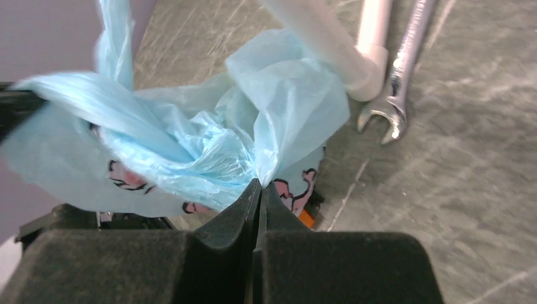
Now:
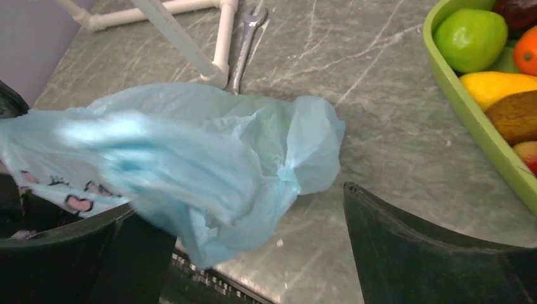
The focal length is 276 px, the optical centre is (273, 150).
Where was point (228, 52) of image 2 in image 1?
[388, 25]
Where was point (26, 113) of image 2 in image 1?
moved
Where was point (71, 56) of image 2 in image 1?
[155, 26]
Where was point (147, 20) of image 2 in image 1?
out of view
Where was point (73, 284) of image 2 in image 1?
on the gripper
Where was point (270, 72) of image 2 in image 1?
[484, 68]
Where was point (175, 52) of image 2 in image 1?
[285, 19]
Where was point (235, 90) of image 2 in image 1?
[397, 102]
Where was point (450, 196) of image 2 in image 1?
out of view
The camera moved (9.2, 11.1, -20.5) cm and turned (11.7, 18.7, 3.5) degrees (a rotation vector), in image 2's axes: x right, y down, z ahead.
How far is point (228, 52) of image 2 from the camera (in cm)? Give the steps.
Match in image 1: (388, 25)
Lens distortion: small
Corrected for the turn = (388, 25) rotated by (-11.7, -18.7, -3.5) degrees = (283, 91)
Disparity in x = 283 - 228 = 55 px
Pixels from centre = 283 - 273 = 10 px
Depth = (focal length × move right - pixels from centre × move ahead) / disparity = (276 × 9.2 - 10 × (-20.5)) / 55 = (2539.2 - (-205)) / 55 = 2744.2 / 55 = 49.9 cm
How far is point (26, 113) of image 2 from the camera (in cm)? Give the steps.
Match in image 1: it moved, so can't triangulate
Depth by eye ≈ 19.3 cm
